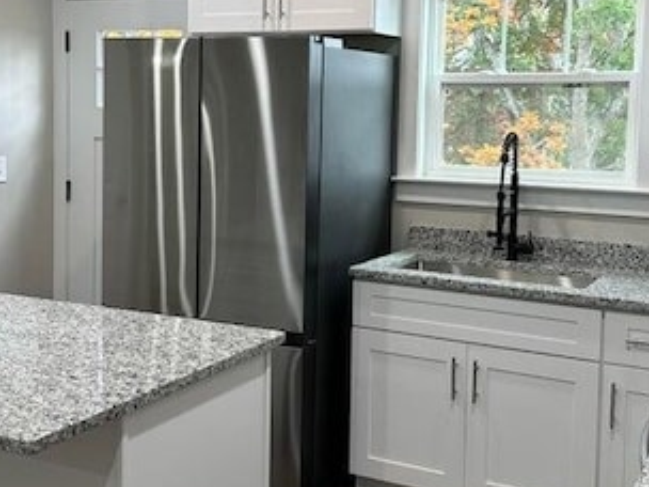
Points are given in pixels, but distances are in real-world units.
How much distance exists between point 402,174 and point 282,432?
46.4 inches

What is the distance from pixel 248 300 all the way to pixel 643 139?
1581 mm

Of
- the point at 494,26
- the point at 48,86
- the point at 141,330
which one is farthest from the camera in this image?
the point at 48,86

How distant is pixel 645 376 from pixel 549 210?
842mm

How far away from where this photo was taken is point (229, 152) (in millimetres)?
3444

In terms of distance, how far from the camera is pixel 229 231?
348 centimetres

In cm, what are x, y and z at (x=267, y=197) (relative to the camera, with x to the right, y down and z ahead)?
(-21, -17, 339)

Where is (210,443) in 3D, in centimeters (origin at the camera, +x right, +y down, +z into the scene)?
(-26, 46, 218)

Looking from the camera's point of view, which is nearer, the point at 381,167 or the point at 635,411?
the point at 635,411

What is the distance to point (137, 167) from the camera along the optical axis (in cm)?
363

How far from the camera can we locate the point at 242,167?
3425 mm

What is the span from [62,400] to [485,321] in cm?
182

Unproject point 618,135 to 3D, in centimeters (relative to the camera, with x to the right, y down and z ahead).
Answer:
(113, -42, 365)

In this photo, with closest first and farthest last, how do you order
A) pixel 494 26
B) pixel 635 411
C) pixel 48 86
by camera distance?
pixel 635 411 < pixel 494 26 < pixel 48 86

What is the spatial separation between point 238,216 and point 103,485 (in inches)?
64.6

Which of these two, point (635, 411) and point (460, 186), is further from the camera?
point (460, 186)

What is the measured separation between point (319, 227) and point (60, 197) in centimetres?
190

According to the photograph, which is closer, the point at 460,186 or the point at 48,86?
the point at 460,186

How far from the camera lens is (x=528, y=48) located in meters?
3.77

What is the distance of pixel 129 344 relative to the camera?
2261 millimetres

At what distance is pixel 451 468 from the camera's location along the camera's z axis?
11.2 feet

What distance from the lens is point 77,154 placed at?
470 centimetres

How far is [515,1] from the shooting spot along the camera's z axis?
148 inches
